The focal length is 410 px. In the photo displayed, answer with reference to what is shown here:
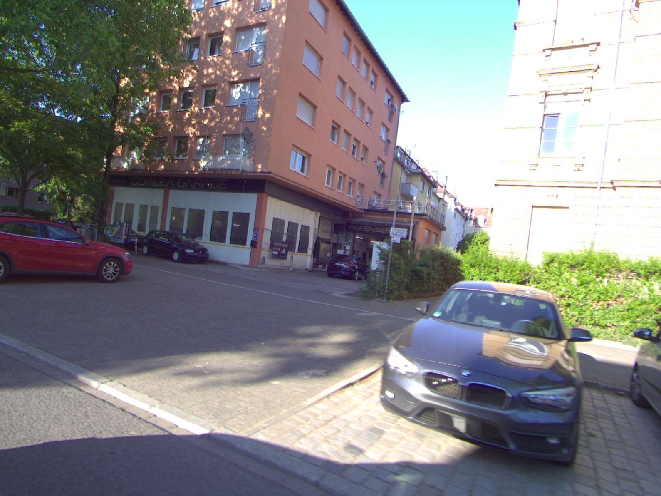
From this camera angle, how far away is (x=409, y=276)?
662 inches

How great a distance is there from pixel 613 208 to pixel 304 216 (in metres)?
15.7

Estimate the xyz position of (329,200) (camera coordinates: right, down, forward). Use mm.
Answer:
(-79, -2826, 25527)

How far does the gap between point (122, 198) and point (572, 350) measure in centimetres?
2791

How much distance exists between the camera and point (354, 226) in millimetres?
30353

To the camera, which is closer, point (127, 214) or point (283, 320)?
point (283, 320)

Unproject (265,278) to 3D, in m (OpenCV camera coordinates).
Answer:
(-2.89, 1.30, 18.05)

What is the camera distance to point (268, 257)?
72.9 feet

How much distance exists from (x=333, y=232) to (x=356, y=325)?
75.8 ft

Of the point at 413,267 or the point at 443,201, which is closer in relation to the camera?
the point at 413,267

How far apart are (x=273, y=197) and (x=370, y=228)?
991 cm

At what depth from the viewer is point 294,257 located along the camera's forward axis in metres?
24.7

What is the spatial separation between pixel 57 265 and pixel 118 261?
1.66 meters

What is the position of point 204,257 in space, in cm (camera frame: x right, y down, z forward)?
(-642, 46, 2077)

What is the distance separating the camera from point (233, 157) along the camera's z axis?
73.2 feet

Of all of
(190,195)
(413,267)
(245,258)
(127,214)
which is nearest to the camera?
(413,267)

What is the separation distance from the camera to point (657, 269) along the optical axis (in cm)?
1026

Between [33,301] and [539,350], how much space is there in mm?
8623

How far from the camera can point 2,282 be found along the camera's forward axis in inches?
359

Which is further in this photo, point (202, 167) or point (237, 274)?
point (202, 167)

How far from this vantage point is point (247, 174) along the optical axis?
799 inches

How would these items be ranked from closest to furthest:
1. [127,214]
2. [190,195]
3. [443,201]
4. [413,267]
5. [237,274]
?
[413,267]
[237,274]
[190,195]
[127,214]
[443,201]

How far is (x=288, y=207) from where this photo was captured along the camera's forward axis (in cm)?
2338
